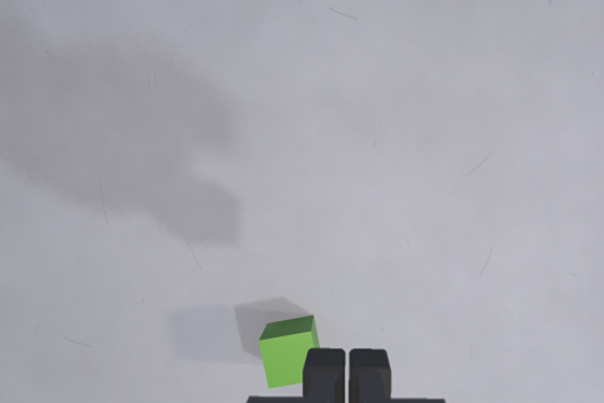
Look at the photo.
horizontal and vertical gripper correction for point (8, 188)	Left 16.5 centimetres, up 5.7 centimetres.
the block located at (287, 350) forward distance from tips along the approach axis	8.2 centimetres.
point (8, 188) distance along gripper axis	10.8 centimetres.
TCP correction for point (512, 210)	Right 8.3 centimetres, up 4.7 centimetres.
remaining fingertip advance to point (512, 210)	11.5 centimetres.
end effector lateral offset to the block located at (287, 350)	Left 2.7 centimetres.
